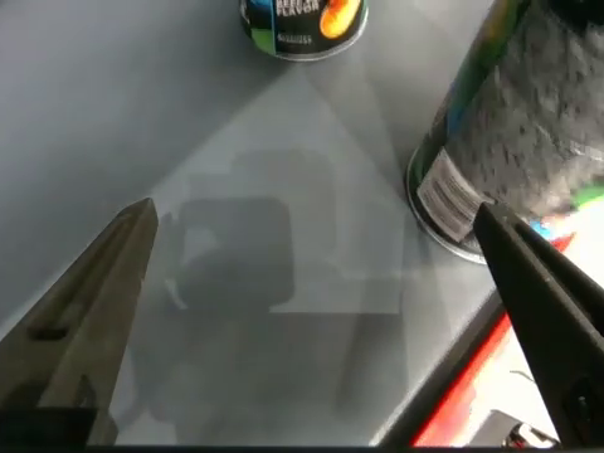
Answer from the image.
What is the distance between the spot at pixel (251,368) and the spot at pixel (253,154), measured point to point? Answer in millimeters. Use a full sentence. The estimated distance from the spot at pixel (253,154) to the spot at pixel (251,368) is 95 mm.
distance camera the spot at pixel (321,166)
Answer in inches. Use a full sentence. The range from the camera to the spot at pixel (321,166) is 7.5 in.
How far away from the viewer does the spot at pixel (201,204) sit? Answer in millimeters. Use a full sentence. From the lens, the spot at pixel (201,204) is about 182 mm away.
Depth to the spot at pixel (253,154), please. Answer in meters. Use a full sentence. The spot at pixel (253,154) has a depth from the camera of 0.191 m.
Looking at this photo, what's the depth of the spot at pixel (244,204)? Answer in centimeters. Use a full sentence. The distance between the lens and the spot at pixel (244,204) is 18.2 cm.
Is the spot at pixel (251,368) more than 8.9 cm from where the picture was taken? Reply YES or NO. YES
